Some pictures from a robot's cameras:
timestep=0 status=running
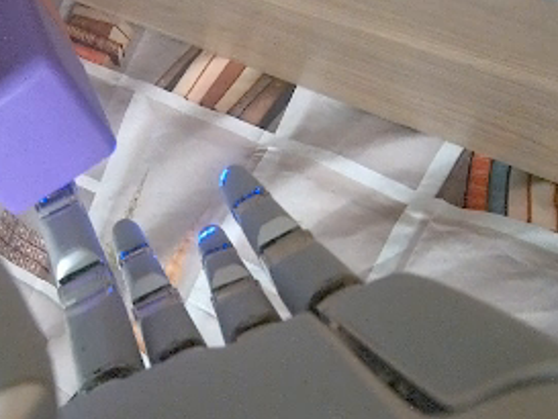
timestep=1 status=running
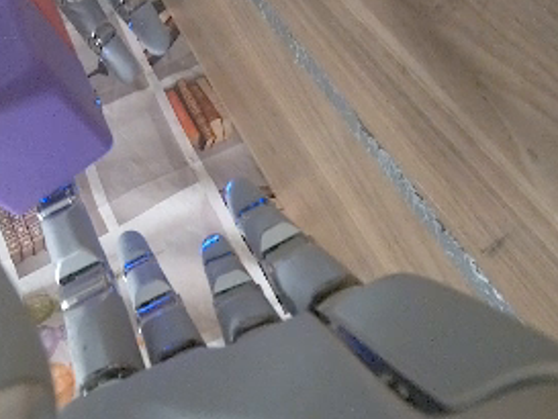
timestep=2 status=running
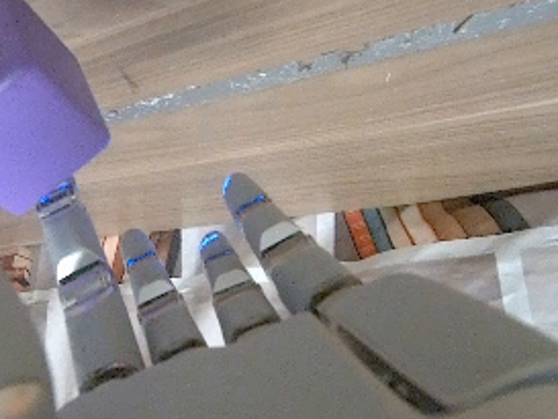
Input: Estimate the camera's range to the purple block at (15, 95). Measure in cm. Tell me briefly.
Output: Somewhere near 10.7 cm.
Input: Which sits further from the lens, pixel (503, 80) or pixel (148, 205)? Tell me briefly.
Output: pixel (148, 205)
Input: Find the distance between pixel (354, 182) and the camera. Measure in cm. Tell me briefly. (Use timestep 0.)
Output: I'd say 55.9 cm.
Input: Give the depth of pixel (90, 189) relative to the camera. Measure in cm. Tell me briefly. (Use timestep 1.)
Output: 64.3 cm or so.
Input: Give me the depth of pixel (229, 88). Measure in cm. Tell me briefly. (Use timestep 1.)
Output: It's about 63.3 cm away.
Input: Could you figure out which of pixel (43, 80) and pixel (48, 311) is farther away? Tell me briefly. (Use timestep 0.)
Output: My answer is pixel (48, 311).
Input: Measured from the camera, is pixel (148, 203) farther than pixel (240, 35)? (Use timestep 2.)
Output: yes
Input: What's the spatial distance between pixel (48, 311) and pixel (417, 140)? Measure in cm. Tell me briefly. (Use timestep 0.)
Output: Straight line: 52.7 cm.
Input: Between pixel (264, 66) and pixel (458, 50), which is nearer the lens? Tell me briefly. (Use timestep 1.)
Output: It's pixel (458, 50).
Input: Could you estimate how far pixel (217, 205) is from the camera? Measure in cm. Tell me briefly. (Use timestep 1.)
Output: Around 63.2 cm.
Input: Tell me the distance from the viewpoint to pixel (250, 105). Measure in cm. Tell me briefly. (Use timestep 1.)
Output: It's 57.1 cm away.
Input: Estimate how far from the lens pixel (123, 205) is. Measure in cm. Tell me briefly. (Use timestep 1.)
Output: The camera is 63.0 cm from pixel (123, 205).
